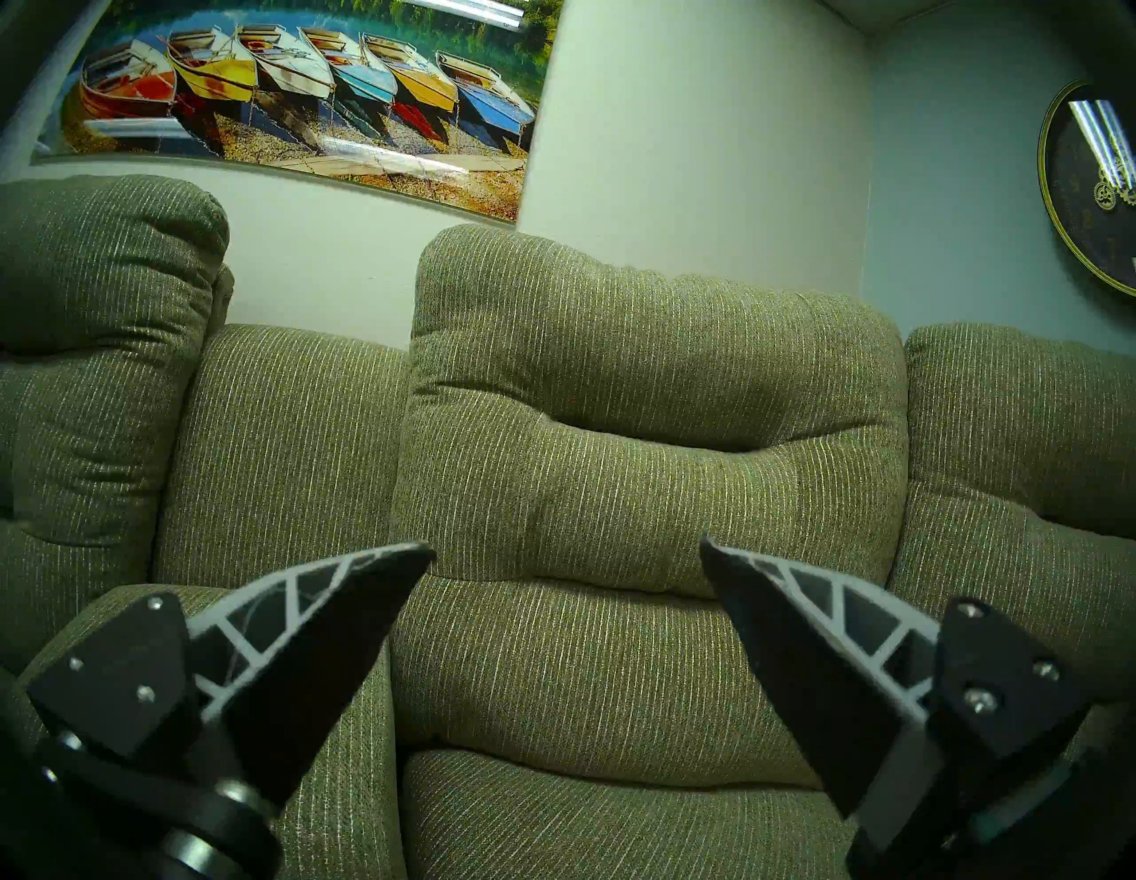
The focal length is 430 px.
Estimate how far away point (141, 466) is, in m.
0.420
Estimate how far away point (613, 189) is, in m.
0.983
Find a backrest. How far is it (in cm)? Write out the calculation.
Location: (601, 417)
Edges: (590, 775), (680, 278)
Size in pixels = √((680 − 590)² + (775 − 278)²) = 505 px
Physical size ≈ 61.6 cm
Distance from the camera = focal length × physical size / size in pixels = 430 × 61.6 / 505 = 52.5 cm
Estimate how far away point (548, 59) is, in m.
0.884
